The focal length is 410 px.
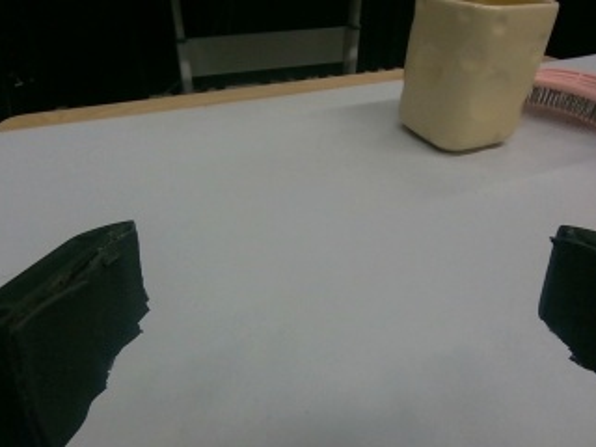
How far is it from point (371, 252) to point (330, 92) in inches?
10.70

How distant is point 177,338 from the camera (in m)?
0.185

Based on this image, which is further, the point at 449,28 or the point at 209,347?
the point at 449,28

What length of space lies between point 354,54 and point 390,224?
169.7 cm

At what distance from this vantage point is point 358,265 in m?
0.225

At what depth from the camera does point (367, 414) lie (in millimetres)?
157

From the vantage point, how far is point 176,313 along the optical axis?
0.196 meters

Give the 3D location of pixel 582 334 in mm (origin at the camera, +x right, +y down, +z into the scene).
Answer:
(57, 22, 79)

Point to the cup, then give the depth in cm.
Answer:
(477,71), 28.7 cm

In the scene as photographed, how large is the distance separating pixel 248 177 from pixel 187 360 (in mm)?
155

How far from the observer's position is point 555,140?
0.360 m

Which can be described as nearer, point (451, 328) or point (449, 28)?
point (451, 328)

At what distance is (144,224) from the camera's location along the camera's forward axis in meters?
0.252

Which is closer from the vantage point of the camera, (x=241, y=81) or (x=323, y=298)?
(x=323, y=298)

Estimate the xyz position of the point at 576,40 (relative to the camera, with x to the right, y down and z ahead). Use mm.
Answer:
(708, -467, 1010)

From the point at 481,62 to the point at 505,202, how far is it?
10.0 centimetres

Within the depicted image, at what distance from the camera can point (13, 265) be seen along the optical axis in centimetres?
22.1

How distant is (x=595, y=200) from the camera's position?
283 millimetres
